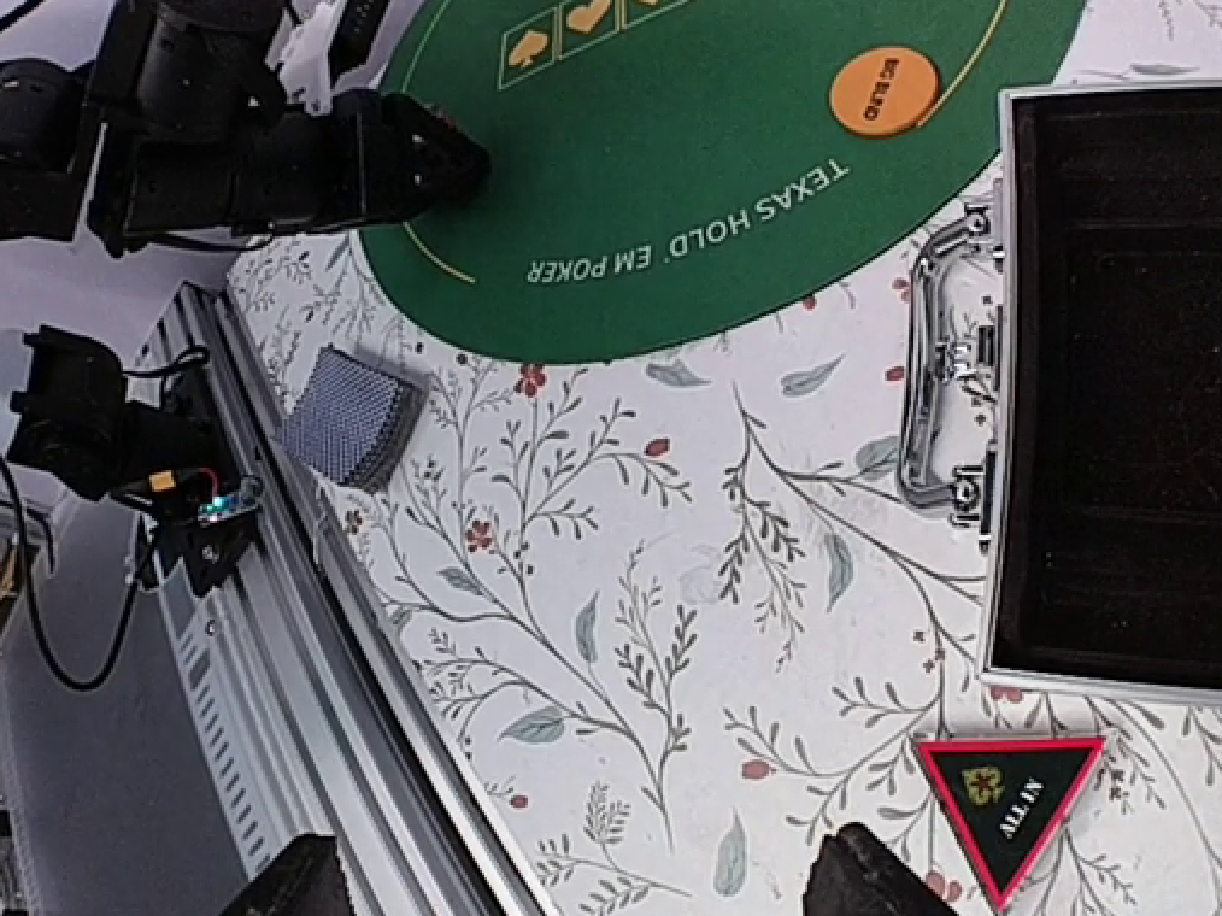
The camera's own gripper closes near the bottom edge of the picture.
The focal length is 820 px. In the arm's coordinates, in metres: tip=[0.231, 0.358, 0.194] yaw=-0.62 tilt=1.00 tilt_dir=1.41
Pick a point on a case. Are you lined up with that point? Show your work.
Case: at (1143, 485)
Spot straight below the gripper: (907, 802)
Error right in the image ~ 0.093 m
Error up in the image ~ 0.083 m
Image right, in the arm's axes = (cos(yaw), sin(yaw)) = (cos(-0.62), sin(-0.62)) = (0.814, -0.581)
Image up, in the arm's axes = (-sin(yaw), cos(yaw)) = (0.581, 0.814)
Move = error right * image right + error up * image up = 0.093 * (0.814, -0.581) + 0.083 * (0.581, 0.814) = (0.124, 0.014) m
Goal = tip + move = (0.231, 0.358) + (0.124, 0.014) = (0.355, 0.372) m
Distance to move = sqrt(0.124**2 + 0.014**2) = 0.125 m
Lined up (within 0.02 m)? 0.125 >= 0.02, so no
